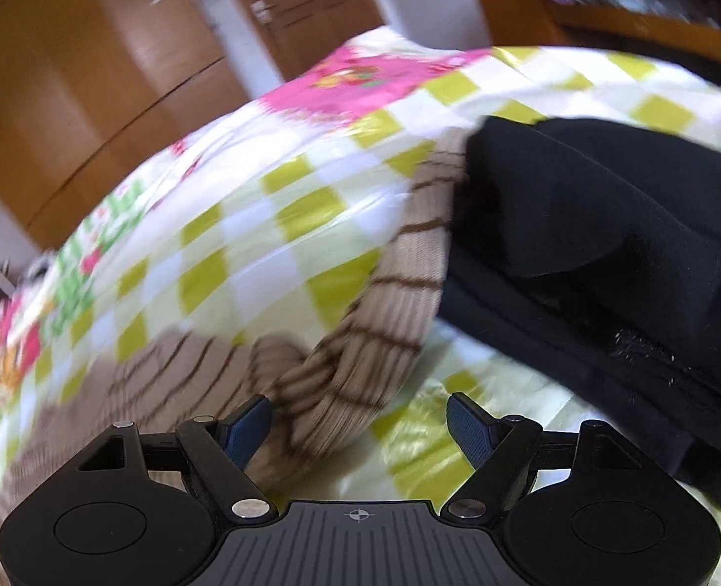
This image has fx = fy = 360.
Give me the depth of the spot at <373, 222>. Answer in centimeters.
26.8 centimeters.
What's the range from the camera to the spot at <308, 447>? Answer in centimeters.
About 15.0 centimeters from the camera.
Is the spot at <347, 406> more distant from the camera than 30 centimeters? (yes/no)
no
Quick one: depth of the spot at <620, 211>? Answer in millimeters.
Close to 89 millimeters.
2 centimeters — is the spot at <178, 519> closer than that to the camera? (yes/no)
no
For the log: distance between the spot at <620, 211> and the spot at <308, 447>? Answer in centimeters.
Close to 14.9 centimeters.
